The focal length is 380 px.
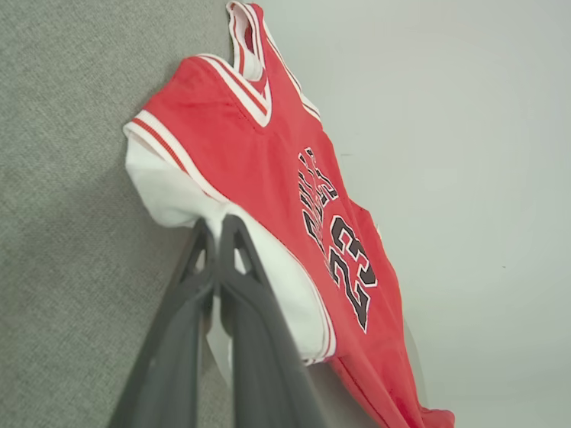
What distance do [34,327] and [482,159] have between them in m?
0.73

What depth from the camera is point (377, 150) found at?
70.3 cm

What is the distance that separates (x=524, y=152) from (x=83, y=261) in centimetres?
74.0

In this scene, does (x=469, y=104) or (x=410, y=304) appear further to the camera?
(x=410, y=304)

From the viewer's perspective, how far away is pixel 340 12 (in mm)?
550

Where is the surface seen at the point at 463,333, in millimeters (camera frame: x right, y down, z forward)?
(440, 299, 1050)

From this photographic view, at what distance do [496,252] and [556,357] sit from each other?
401 millimetres

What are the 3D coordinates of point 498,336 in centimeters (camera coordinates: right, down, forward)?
(51.6, 29.9, 104.1)

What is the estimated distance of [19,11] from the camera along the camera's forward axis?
0.391 ft

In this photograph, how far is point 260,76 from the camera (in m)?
0.26

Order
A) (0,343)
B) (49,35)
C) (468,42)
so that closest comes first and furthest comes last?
(0,343), (49,35), (468,42)

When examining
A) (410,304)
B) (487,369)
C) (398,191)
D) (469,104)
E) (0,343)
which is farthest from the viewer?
(487,369)

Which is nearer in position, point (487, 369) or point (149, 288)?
point (149, 288)

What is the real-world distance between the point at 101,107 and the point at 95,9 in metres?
0.05

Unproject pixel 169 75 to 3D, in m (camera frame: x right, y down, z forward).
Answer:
(-0.062, -0.074, 0.189)

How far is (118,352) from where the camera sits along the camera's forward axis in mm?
140

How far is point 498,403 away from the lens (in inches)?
44.92

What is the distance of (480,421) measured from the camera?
1223 mm

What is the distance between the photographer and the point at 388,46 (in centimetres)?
58.2

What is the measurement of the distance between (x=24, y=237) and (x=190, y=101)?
10.5 cm

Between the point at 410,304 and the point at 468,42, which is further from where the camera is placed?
the point at 410,304

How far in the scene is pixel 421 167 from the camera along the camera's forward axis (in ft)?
2.37

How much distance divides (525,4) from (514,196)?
33.8cm
